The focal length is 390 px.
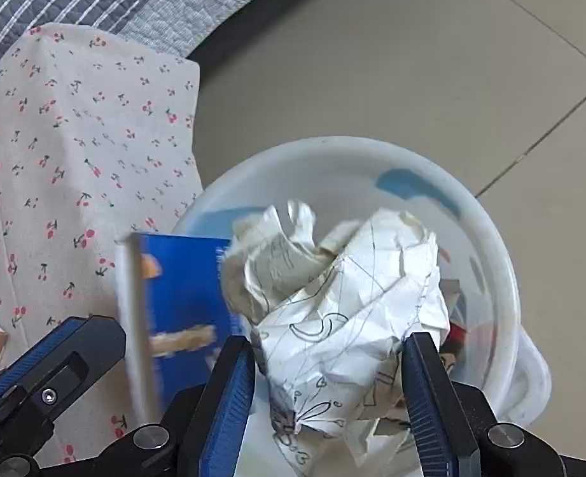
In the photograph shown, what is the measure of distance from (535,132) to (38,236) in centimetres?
54.8

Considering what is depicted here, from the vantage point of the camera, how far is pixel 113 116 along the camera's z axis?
40.9 cm

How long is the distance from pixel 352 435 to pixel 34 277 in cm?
29.2

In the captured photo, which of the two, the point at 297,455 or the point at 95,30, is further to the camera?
the point at 95,30

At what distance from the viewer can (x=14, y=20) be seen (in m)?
0.398

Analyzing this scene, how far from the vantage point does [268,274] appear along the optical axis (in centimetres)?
12.3

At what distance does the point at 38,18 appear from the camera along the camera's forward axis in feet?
1.324

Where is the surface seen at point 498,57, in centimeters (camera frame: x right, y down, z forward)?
(27.9, -24.7, 53.7)

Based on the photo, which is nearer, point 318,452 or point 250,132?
point 318,452

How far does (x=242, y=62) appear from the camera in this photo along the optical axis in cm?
71.5

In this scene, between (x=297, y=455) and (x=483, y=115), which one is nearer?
(x=297, y=455)

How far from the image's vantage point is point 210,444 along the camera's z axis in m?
0.074

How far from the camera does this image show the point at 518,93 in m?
0.515

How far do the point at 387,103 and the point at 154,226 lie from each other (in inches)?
14.88

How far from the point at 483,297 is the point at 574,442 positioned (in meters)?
0.347

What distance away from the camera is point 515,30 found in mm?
536

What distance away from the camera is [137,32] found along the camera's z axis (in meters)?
0.478

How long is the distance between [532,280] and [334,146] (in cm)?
34.5

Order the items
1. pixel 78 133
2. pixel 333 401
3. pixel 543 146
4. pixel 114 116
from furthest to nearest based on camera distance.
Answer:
pixel 543 146, pixel 114 116, pixel 78 133, pixel 333 401

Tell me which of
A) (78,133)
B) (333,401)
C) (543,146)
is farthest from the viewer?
(543,146)

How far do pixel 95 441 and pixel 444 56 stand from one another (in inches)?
23.81

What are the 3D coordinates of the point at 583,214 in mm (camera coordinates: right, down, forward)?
(336, -24, 447)

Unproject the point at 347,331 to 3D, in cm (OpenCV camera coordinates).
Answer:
(1.3, 2.2, 10.6)
